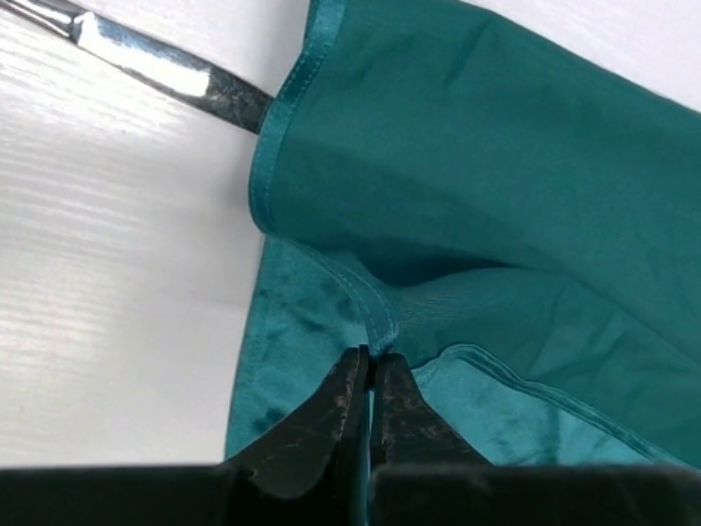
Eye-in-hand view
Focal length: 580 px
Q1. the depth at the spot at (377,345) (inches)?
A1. About 6.1 inches

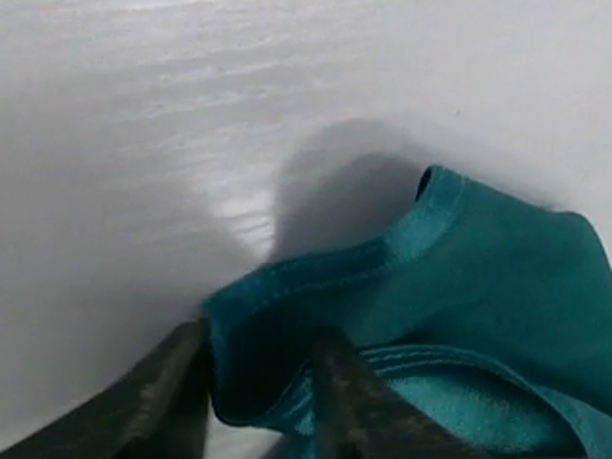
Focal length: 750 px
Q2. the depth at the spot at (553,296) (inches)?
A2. About 6.9 inches

